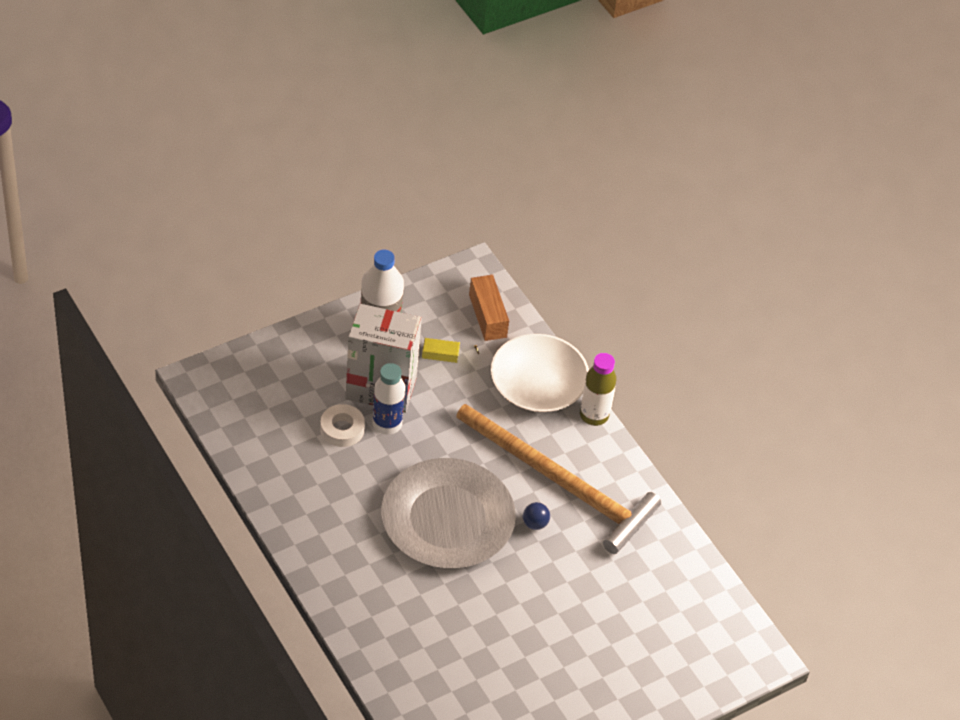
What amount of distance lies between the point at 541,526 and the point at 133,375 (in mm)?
1416

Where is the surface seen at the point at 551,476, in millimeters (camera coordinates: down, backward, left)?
(169, -3319, -104)

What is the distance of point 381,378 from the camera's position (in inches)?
129.32

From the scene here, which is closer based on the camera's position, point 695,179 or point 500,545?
point 500,545

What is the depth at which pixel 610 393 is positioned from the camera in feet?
11.00

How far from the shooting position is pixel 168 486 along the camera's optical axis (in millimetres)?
2988

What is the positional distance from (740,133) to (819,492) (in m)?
0.96

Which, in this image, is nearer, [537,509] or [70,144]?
[537,509]

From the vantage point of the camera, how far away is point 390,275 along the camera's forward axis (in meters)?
3.35

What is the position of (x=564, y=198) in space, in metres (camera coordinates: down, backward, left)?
(-0.340, -4.815, -0.178)

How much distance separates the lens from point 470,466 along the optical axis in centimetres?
332.1

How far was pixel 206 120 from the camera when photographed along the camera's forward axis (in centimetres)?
487.9

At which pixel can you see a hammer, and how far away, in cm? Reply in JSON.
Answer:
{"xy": [568, 481], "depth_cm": 330.7}

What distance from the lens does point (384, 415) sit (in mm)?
3329

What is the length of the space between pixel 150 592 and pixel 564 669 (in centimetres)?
62.7

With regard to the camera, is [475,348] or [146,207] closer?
[475,348]

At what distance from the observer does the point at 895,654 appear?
4.17m

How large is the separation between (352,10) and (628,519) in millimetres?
2173

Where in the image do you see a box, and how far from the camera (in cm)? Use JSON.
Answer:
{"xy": [380, 348], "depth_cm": 328.9}
